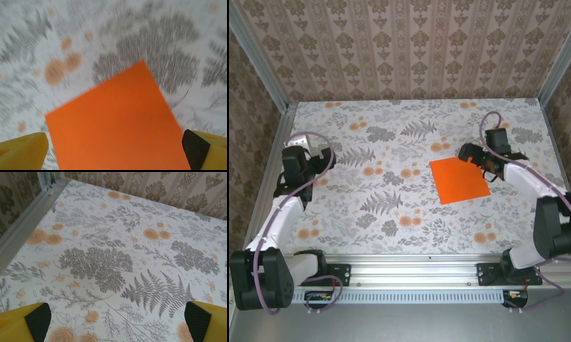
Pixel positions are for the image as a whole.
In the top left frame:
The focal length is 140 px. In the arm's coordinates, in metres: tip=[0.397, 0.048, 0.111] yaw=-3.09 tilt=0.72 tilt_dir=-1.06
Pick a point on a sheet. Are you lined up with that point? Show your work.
Sheet: pixel (117, 124)
Spot straight below the gripper: (142, 125)
Offset right in the image ≈ -0.034 m
Offset up in the image ≈ 0.001 m
Image right, in the arm's axes = (cos(yaw), sin(yaw)) = (cos(-3.09), sin(-3.09)) = (-0.999, -0.052)
Image up, in the arm's axes = (-sin(yaw), cos(yaw)) = (0.052, -0.999)
Move = offset right × image right + offset up × image up = -0.034 × (-0.999, -0.052) + 0.001 × (0.052, -0.999) = (0.034, 0.001) m
Goal = tip + move = (0.397, 0.048) + (0.034, 0.001) = (0.431, 0.049) m
Distance to move = √(0.034² + 0.001²) = 0.034 m
Lined up (within 0.02 m)? 0.034 ≥ 0.02, so no
